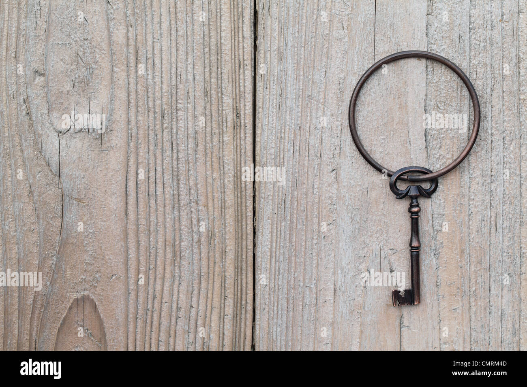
the decorative key head z distance from camera - 0.250 m.
direct distance the spot at pixel x=442, y=113–the metal key ring at x=415, y=56 - 0.038 m.
measured depth of the metal key ring at x=415, y=56 - 0.253 m.
the spot at pixel x=442, y=113 distance from lens - 0.256 m.
3D distance between the spot at pixel x=332, y=273 and the decorative key head at x=411, y=188 - 0.069 m.
the spot at pixel x=332, y=273 camera range - 0.258 m.
